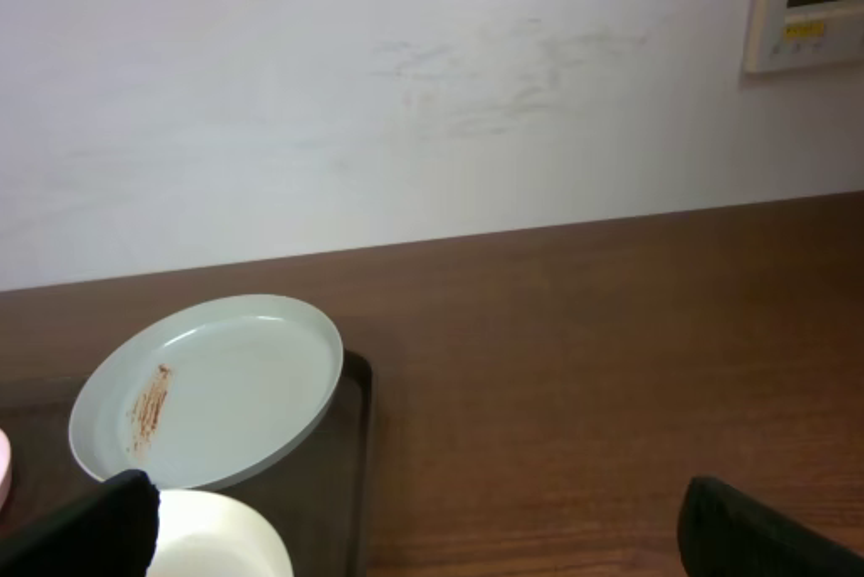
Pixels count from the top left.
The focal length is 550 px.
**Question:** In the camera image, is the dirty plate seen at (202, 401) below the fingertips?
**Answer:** No.

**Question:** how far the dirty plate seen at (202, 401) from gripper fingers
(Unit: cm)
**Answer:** 34.9 cm.

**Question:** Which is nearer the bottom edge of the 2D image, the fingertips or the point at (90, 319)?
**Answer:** The fingertips.

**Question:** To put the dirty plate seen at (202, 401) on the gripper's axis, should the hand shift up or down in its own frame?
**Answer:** Down.

